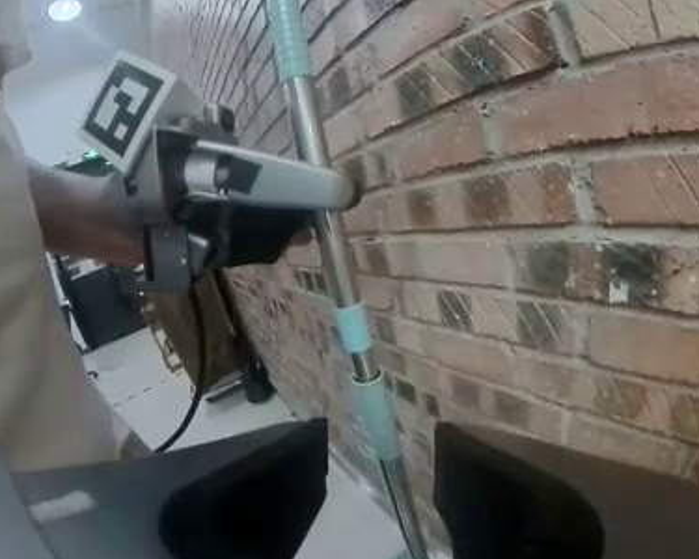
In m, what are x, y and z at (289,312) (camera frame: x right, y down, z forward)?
(-0.184, 0.099, 0.861)

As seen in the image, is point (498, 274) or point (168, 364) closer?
point (498, 274)

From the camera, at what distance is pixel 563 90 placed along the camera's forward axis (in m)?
0.144

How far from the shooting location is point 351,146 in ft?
1.184

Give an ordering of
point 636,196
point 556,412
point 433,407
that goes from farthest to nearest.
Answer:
point 433,407, point 556,412, point 636,196

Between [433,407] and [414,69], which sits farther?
[433,407]

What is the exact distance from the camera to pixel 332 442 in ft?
3.657

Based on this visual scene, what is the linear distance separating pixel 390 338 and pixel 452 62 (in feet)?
1.245

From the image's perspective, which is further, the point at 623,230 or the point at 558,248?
the point at 558,248

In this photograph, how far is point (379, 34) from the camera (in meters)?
0.252

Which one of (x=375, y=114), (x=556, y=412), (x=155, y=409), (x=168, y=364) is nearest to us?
(x=556, y=412)

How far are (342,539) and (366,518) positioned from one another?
0.123m

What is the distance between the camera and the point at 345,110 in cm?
34.3

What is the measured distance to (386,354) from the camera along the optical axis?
47.7cm

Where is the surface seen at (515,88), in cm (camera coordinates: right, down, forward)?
(12.5, -15.1, 17.2)

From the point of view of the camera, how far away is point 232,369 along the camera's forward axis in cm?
191.3

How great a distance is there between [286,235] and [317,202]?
0.064 m

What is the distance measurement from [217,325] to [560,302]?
2.027m

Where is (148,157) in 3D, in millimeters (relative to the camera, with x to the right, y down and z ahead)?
(-119, -71, 142)

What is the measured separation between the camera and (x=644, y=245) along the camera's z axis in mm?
134

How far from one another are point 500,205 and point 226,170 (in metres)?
0.215

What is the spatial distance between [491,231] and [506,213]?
0.024 meters

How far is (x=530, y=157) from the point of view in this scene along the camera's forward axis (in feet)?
0.609
